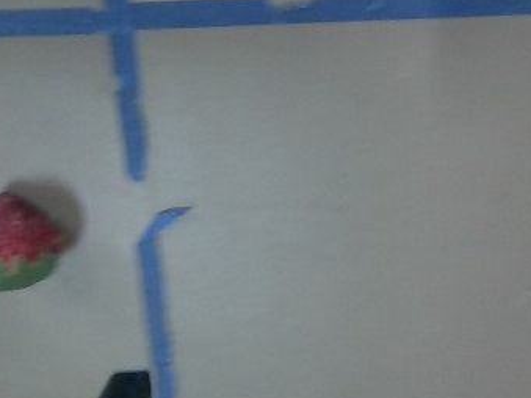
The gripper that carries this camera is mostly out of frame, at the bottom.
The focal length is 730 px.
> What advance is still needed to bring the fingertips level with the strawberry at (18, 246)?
Roughly 10.3 cm.
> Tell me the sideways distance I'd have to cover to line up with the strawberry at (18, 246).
12.1 cm left.
